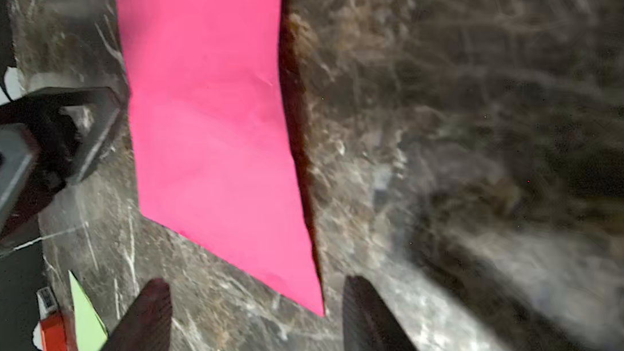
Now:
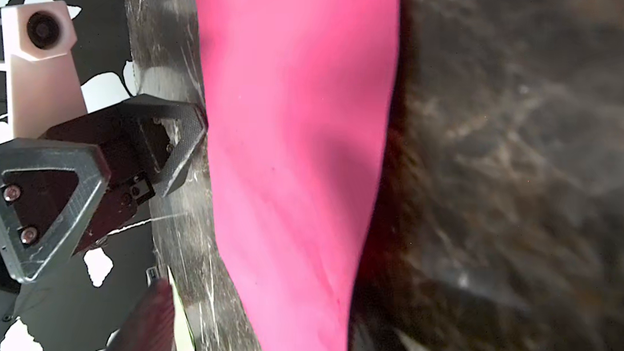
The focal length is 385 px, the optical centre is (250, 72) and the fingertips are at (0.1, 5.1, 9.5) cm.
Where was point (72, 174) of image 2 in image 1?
out of view
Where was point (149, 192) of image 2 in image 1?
[61, 183]
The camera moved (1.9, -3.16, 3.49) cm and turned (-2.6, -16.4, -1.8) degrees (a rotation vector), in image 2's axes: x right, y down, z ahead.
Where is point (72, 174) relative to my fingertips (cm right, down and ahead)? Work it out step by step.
In image 1: out of view, so can't triangulate
Depth ≈ 19.7 cm
Right of the camera ≈ -9.1 cm
Down from the camera ≈ 4.9 cm
From the fingertips = (right, down, depth) − fingertips = (-9.1, 4.9, 19.7) − (0.1, 5.1, 9.5) = (-9.2, -0.2, 10.2) cm
Between the fingers? no
